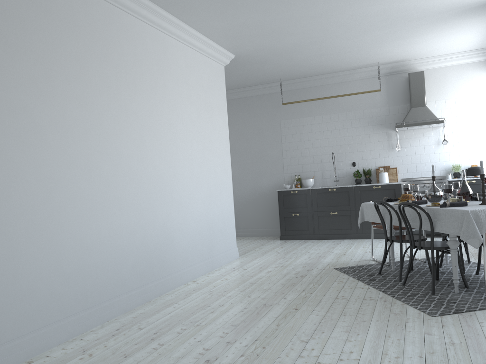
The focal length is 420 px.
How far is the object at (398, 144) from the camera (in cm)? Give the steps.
Endpoints: (397, 131), (397, 151)
Actual size ≈ 38.9 cm
Size in pixels = 151 - 131 = 20 px
Depth = focal length * actual size / size in pixels = 420 * 38.9 / 20 = 816.9 cm
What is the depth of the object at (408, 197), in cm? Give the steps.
Endpoints: (399, 199), (414, 198)
Actual size ≈ 19.6 cm
Size in pixels = sqrt((414 - 399)^2 + (199 - 198)^2) = 15 px
Depth = focal length * actual size / size in pixels = 420 * 19.6 / 15 = 548.8 cm
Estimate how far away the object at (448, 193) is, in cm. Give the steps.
Endpoints: (450, 183), (448, 202)
Actual size ≈ 18.7 cm
Size in pixels = sqrt((450 - 448)^2 + (202 - 183)^2) = 19 px
Depth = focal length * actual size / size in pixels = 420 * 18.7 / 19 = 413.4 cm
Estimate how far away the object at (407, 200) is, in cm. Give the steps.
Endpoints: (398, 201), (415, 199)
Actual size ≈ 21.4 cm
Size in pixels = sqrt((415 - 398)^2 + (201 - 199)^2) = 17 px
Depth = focal length * actual size / size in pixels = 420 * 21.4 / 17 = 528.7 cm
